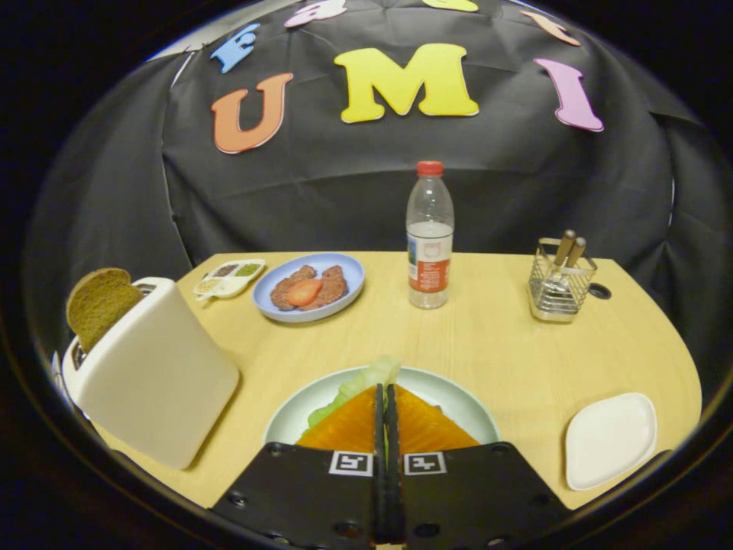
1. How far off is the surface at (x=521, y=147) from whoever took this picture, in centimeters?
The depth is 45.4 centimeters.
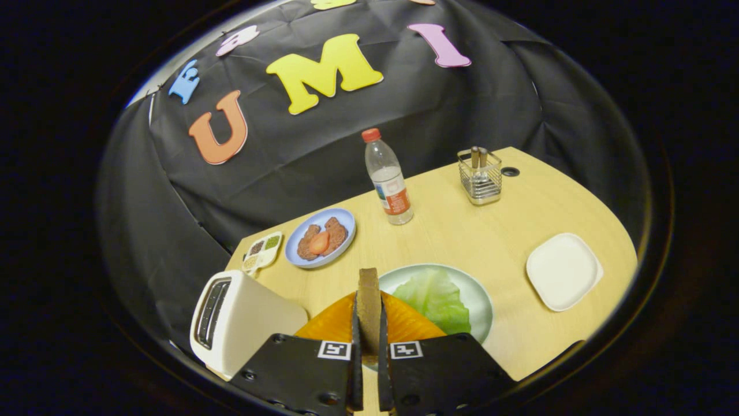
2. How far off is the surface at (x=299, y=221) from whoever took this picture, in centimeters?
The depth is 60.9 centimeters.
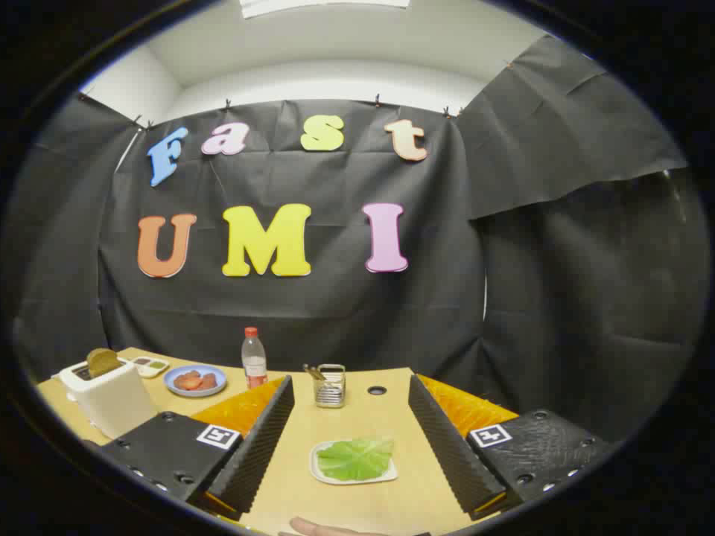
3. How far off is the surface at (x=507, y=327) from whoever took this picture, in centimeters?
The depth is 73.6 centimeters.
